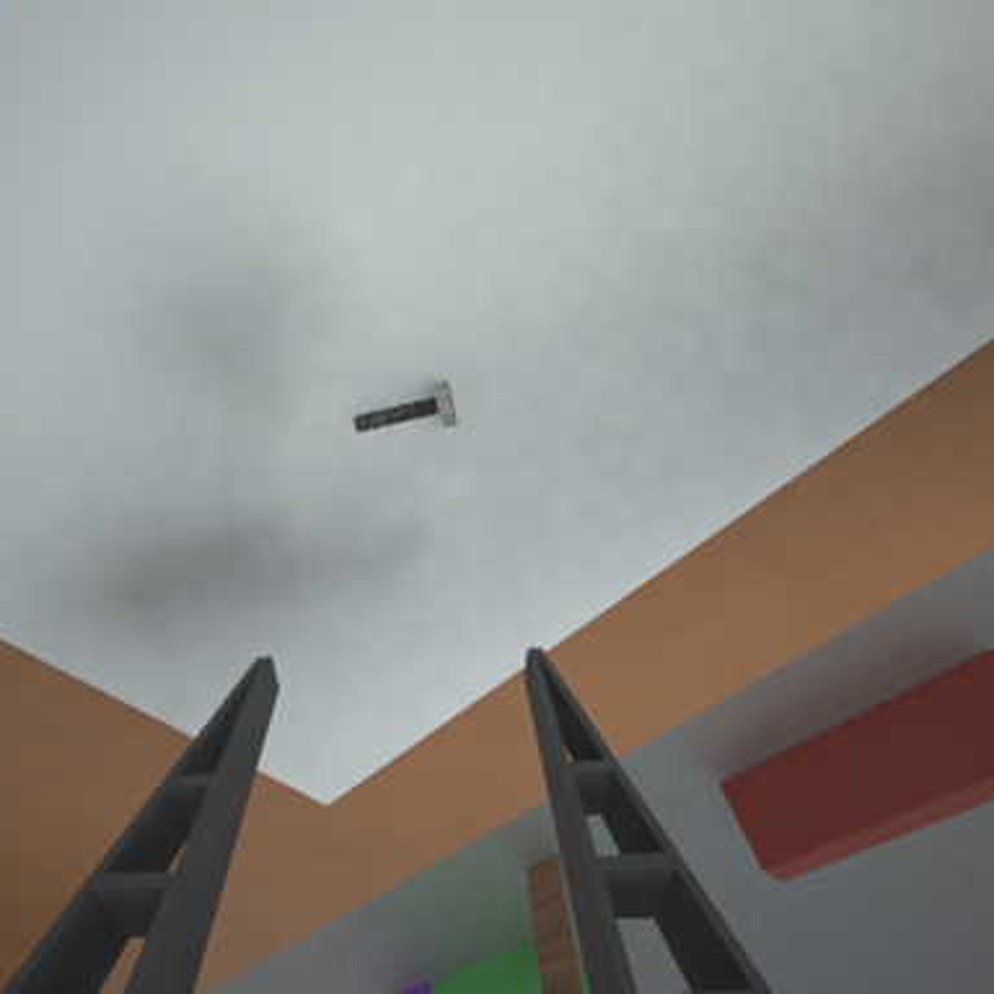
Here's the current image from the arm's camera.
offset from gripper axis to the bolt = 0.1 cm to the right, 2.7 cm up.
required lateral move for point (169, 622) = Left.
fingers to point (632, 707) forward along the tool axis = 11.2 cm.
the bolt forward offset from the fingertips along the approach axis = 10.9 cm.
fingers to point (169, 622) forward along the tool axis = 12.6 cm.
